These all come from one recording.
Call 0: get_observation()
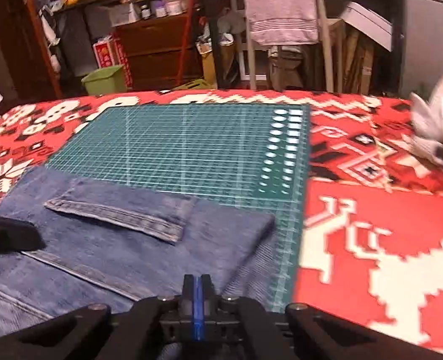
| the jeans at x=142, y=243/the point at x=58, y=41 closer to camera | the jeans at x=142, y=243 |
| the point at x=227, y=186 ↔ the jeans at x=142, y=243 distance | 102 millimeters |
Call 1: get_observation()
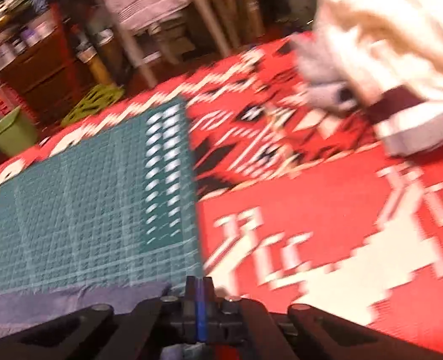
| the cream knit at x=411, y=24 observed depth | 154 millimeters |
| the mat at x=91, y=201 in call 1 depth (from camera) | 268 millimeters |
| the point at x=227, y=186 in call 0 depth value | 264 millimeters |
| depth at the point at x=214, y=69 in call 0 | 1693 millimeters |
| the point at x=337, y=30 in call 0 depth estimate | 1253 millimeters |
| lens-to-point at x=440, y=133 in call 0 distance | 244 millimeters |
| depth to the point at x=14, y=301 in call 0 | 149 millimeters |
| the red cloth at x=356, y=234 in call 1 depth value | 168 millimeters |
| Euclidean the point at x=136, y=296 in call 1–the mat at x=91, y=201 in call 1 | 138 millimeters |
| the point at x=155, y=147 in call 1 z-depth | 286 millimeters |
